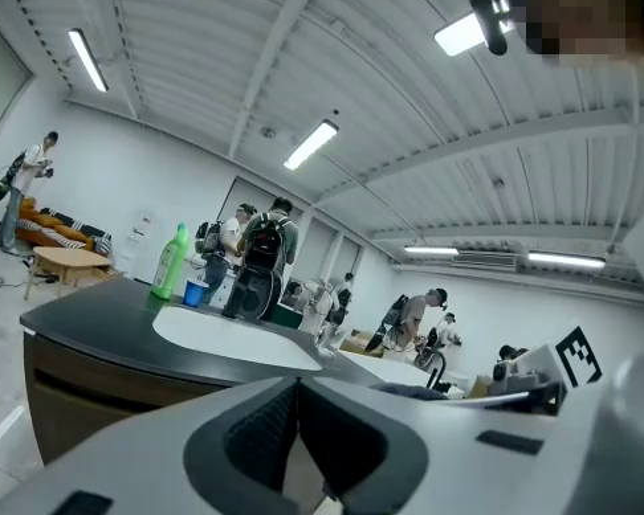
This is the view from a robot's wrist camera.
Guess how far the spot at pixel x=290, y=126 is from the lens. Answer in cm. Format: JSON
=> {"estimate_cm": 249.0}
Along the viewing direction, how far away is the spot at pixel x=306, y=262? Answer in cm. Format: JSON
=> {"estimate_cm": 443.3}
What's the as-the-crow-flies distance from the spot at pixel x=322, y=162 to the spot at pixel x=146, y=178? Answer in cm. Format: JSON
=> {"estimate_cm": 297.7}
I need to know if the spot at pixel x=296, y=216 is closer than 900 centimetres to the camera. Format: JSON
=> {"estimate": true}
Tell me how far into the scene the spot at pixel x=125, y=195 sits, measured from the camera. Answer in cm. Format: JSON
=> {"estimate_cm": 233.6}
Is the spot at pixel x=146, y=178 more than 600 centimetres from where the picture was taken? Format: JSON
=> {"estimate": false}
